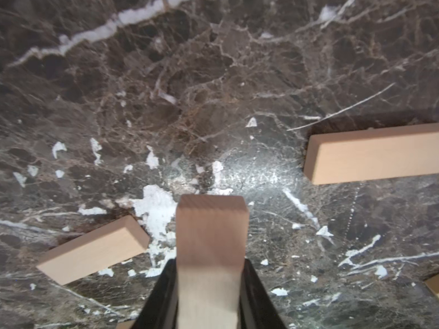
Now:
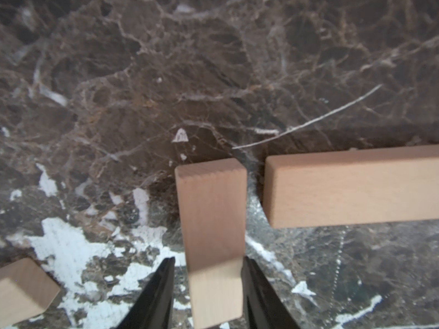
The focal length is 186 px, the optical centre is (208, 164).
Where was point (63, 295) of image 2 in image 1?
[149, 243]
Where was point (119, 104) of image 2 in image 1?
[212, 102]
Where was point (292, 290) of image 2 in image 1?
[317, 233]
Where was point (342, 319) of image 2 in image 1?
[351, 253]
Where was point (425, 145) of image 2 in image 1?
[421, 124]
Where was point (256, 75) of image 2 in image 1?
[309, 79]
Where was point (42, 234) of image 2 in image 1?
[142, 197]
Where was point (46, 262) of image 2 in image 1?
[141, 218]
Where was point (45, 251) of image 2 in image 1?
[142, 210]
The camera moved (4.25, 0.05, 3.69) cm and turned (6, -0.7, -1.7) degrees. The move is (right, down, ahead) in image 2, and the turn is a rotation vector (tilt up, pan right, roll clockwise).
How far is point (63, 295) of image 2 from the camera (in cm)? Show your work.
In image 1: (149, 243)
Lens distortion: small, but non-square pixels can throw off triangulation
Depth by eye ~ 12.1 cm
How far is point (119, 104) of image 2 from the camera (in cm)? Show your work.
In image 1: (212, 102)
Lens distortion: small
Without the rotation = (212, 102) rotated by (-6, 0.7, 1.7) degrees = (216, 123)
Shift in x = 216 - 119 = 97 px
Pixels from centre = 216 - 208 = 8 px
Depth = (focal length * move right - pixels from centre * move ahead) / shift = (186 * 4.25 - 8 * 3.69) / 97 = (790.5 - 29.52) / 97 = 760.98 / 97 = 7.8 cm
